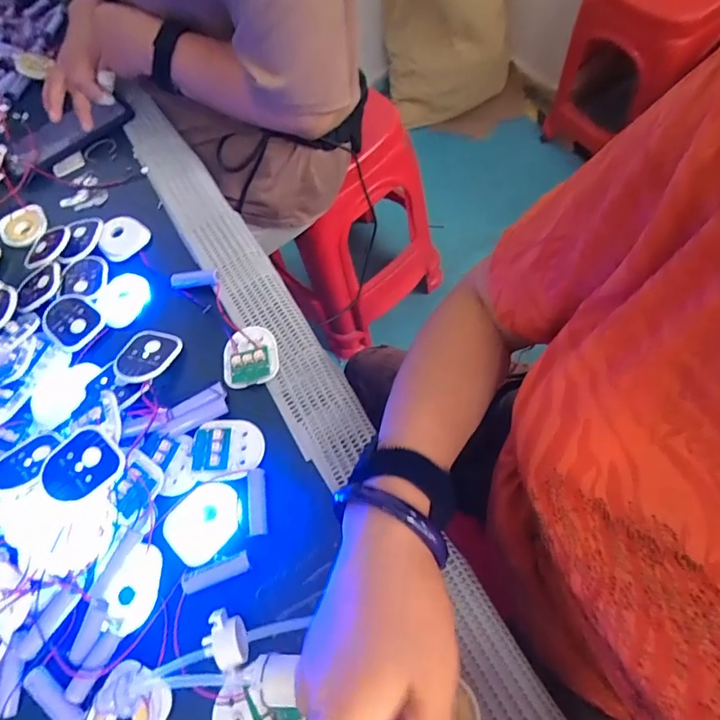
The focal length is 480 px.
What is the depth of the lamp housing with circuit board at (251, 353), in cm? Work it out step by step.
Endpoints: (251, 325), (251, 386)
True span ~ 5.4 cm
Span in pixels = 386 - 325 = 61 px
Distance = focal length * true span / span in pixels = 480 * 5.4 / 61 = 42.5 cm
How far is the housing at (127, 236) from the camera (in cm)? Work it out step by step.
Endpoints: (106, 257), (145, 225)
True span ~ 5.5 cm
Span in pixels = sqrt((145 - 106)**2 + (257 - 225)**2) = 50 px
Distance = focal length * true span / span in pixels = 480 * 5.5 / 50 = 52.8 cm
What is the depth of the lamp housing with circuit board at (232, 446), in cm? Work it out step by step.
Endpoints: (191, 450), (265, 450)
True span ~ 6.0 cm
Span in pixels = 265 - 191 = 74 px
Distance = focal length * true span / span in pixels = 480 * 6.0 / 74 = 38.9 cm
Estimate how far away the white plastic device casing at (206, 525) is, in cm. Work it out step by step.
Endpoints: (173, 551), (236, 491)
True span ~ 6.6 cm
Span in pixels = sqrt((236 - 173)**2 + (551 - 491)**2) = 87 px
Distance = focal length * true span / span in pixels = 480 * 6.6 / 87 = 36.4 cm
